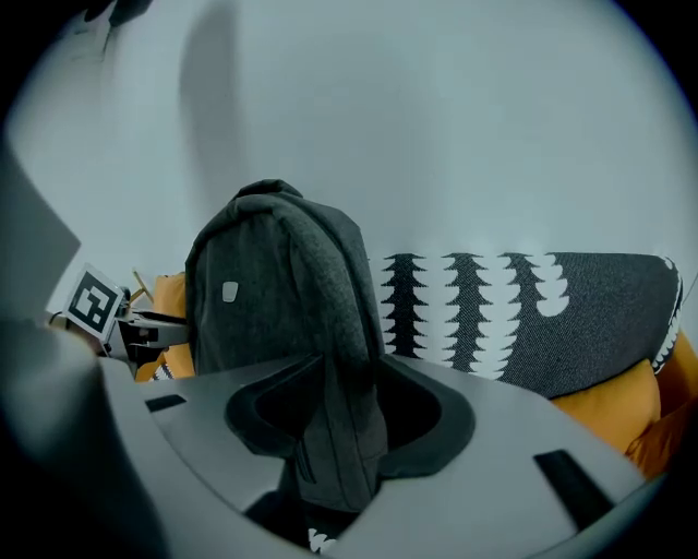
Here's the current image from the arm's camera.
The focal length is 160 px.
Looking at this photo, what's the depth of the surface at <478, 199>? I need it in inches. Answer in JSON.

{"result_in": 5.3}

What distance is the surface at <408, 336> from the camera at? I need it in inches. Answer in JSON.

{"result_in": 6.9}

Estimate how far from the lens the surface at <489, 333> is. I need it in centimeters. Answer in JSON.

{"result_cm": 13.6}

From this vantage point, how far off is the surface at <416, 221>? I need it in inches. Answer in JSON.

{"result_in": 6.7}

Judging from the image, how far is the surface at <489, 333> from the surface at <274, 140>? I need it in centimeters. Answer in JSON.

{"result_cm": 33.3}

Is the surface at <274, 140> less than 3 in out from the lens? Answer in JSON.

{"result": false}

